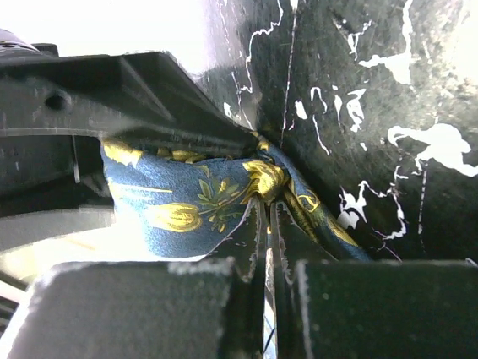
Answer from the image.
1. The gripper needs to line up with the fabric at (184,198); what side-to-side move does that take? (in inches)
left 1.3
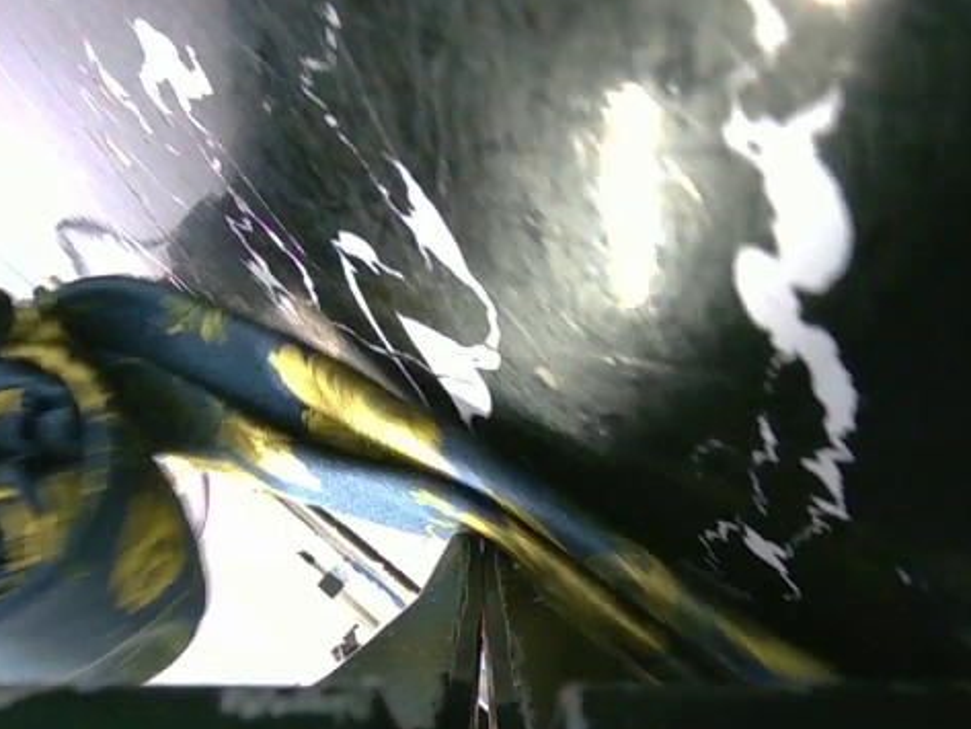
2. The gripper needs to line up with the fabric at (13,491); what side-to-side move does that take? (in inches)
left 3.1
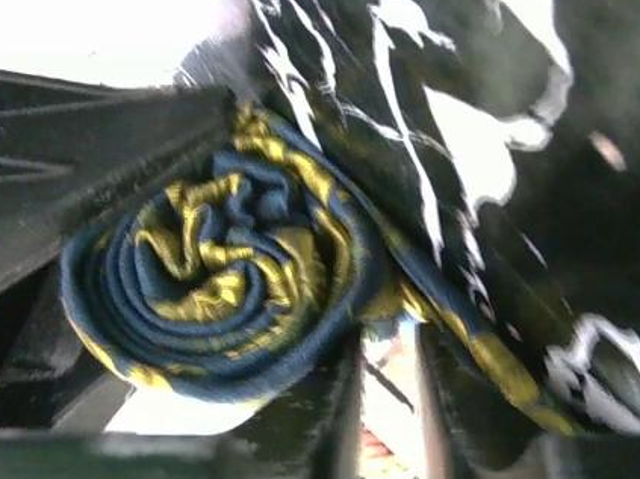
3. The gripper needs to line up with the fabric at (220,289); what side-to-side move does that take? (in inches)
left 1.3
